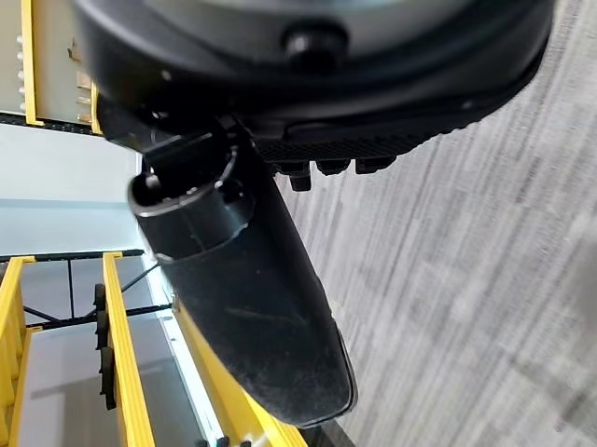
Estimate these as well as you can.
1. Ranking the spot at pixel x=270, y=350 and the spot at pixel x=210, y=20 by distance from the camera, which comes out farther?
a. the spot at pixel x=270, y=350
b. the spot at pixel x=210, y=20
a
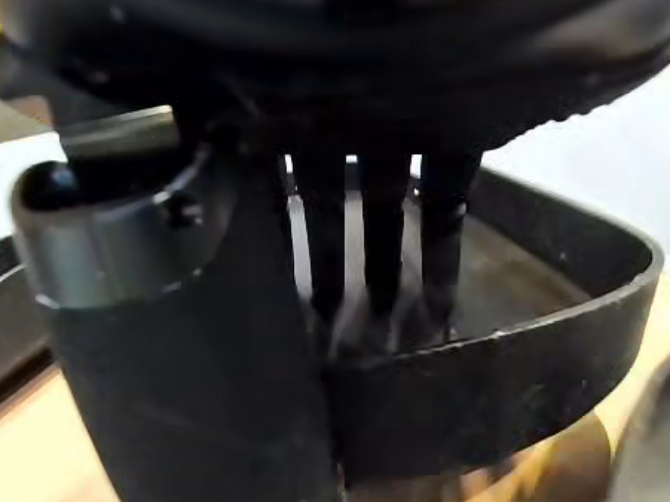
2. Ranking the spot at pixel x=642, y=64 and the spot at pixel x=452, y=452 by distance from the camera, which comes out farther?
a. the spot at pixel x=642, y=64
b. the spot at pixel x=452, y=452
b
